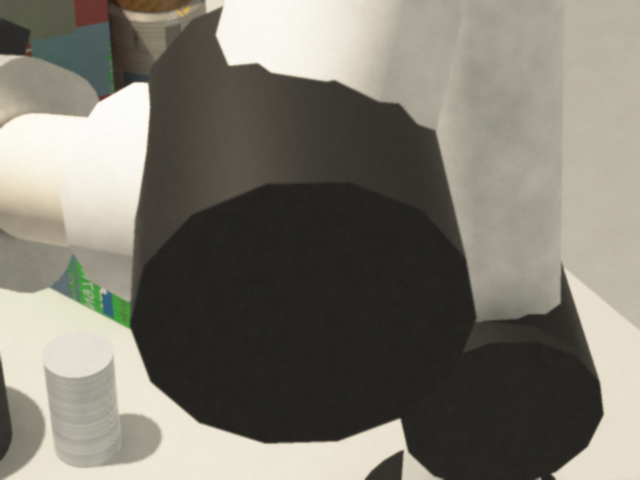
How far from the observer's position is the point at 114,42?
45.64 inches

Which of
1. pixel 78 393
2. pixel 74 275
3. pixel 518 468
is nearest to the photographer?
pixel 518 468

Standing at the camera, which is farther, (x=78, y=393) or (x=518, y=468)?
(x=78, y=393)

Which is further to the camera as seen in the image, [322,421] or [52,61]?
[52,61]

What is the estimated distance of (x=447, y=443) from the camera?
733 millimetres

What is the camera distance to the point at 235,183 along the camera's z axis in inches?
15.92

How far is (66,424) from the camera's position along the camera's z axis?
899 mm

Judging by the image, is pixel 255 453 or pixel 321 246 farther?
pixel 255 453

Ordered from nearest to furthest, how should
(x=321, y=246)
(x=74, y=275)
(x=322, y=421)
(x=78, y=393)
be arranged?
1. (x=321, y=246)
2. (x=322, y=421)
3. (x=78, y=393)
4. (x=74, y=275)

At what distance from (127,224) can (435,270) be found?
0.351 ft

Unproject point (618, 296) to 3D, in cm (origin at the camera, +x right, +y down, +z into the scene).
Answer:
(46.9, 8.9, 232.4)

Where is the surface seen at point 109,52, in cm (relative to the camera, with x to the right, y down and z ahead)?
(-15.6, -13.9, 110.0)

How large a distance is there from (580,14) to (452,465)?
95.55 inches

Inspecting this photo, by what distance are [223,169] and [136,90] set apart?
0.324 ft

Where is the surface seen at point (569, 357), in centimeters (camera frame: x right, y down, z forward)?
(11.9, 5.6, 70.4)

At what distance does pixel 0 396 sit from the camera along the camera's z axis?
2.969ft

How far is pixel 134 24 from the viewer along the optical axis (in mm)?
1139

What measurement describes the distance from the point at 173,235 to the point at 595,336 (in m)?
0.666

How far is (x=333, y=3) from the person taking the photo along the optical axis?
0.447 metres

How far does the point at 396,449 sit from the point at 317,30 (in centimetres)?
53.2

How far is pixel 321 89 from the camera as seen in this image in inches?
17.20

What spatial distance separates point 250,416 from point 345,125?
0.311 ft

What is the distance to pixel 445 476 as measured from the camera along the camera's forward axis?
0.747 meters
